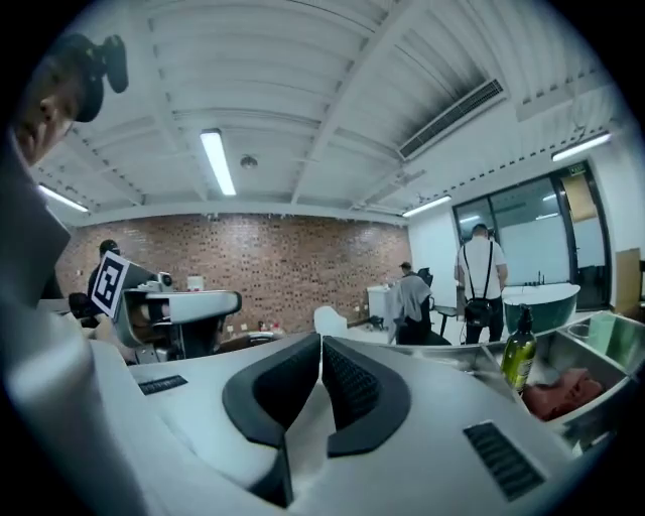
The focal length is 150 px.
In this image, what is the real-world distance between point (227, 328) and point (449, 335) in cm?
560.0

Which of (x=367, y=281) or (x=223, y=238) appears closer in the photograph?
(x=223, y=238)

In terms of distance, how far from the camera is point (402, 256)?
6.112 metres

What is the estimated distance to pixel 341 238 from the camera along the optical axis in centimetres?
497.9

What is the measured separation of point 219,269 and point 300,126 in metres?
3.718

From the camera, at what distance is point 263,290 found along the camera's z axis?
12.796 ft

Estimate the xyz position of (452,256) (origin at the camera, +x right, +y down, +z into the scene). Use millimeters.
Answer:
(5035, -244, 4662)

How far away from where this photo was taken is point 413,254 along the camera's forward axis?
623.4 centimetres

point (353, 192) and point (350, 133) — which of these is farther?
point (353, 192)

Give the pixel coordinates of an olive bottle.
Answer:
(521, 351)

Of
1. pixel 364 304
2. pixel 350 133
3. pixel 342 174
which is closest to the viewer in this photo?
pixel 350 133

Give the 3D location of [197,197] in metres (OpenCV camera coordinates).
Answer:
(-3.410, -1.856, 3.412)

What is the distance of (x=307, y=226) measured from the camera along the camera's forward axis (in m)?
4.616

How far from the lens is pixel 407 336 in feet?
6.142

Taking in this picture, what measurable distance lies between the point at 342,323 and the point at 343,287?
3.935ft

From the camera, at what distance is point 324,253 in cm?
467.2

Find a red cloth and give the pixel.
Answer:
[559,392]

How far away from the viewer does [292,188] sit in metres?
4.115

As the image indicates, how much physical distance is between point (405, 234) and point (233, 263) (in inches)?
274.06
